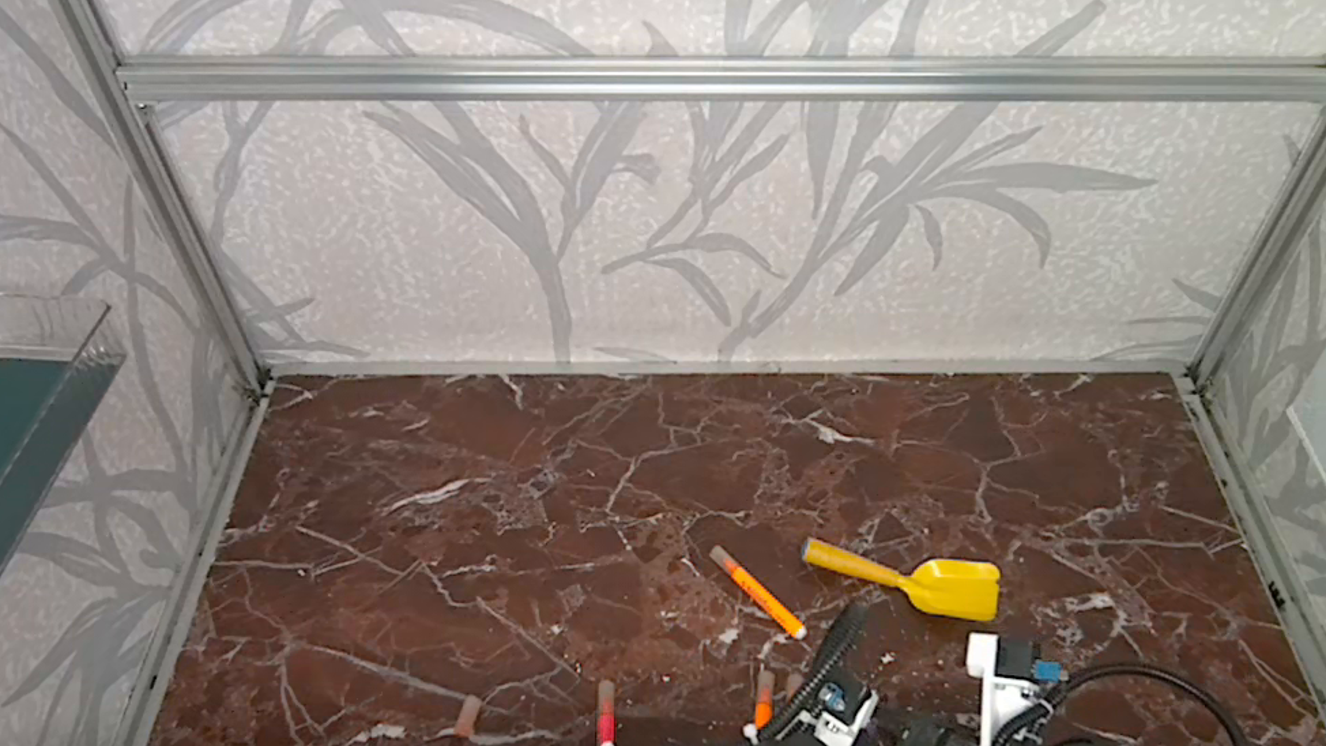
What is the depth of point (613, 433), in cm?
118.1
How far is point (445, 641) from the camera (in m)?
1.003
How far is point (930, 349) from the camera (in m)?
1.269
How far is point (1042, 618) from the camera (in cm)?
102.0
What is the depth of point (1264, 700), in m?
0.966
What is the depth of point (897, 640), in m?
1.005
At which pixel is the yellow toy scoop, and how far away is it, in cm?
(949, 587), 103.5 cm
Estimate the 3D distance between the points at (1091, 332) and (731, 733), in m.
0.700
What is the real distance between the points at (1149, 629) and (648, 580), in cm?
51.0
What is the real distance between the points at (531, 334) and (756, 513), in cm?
37.1
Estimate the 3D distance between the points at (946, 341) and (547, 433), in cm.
51.2
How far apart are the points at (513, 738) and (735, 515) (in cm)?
33.6
